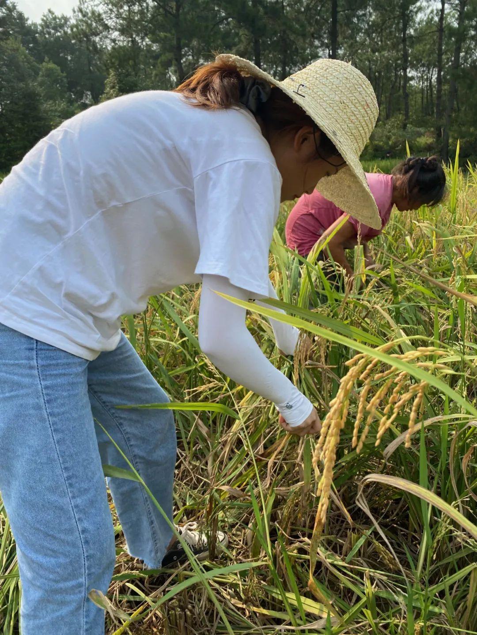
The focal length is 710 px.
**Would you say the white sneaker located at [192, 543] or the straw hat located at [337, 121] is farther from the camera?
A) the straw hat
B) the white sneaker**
B)

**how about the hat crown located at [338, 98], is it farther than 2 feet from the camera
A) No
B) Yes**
B)

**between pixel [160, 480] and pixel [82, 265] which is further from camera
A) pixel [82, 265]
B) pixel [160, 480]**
B)

